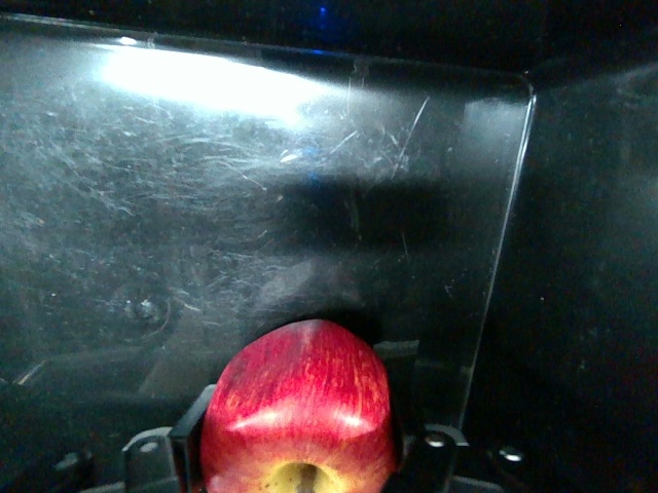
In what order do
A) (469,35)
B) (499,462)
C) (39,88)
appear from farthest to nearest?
(39,88) > (469,35) > (499,462)

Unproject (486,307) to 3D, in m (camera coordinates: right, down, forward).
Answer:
(0.069, 0.025, 0.177)

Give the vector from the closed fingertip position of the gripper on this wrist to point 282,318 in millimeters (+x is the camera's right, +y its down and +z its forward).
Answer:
(-12, -32, 11)

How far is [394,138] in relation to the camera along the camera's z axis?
15.4 cm

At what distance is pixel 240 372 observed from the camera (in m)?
0.131

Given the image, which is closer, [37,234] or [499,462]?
[499,462]

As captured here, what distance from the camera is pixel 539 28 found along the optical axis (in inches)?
4.55

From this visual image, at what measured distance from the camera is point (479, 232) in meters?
0.166

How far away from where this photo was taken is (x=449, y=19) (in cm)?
11.4

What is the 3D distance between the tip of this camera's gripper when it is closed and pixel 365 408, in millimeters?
54

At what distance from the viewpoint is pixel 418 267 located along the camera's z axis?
0.170m

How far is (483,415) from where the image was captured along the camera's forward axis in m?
0.177

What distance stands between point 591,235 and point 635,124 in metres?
0.034

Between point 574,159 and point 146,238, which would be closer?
point 574,159

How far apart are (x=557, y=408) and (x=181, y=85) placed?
0.575ft

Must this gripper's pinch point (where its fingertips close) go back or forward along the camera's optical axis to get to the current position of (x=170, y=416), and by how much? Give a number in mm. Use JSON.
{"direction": "forward", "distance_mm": 24}

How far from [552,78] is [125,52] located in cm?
15.4

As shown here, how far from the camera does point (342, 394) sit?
0.117 m

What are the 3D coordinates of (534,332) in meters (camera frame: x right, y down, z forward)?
(0.076, 0.030, 0.148)

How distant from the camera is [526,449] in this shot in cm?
10.3

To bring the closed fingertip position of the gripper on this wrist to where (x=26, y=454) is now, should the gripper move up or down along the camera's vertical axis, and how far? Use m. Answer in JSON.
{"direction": "down", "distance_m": 0.037}

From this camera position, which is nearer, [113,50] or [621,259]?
[621,259]

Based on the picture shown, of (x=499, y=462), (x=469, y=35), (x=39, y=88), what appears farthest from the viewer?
(x=39, y=88)

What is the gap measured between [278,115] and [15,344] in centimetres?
15.4

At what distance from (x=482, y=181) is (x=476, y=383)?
0.093 meters

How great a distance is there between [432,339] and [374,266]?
4.5cm

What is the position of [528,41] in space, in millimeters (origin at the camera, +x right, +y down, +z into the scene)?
(62, -66, 124)
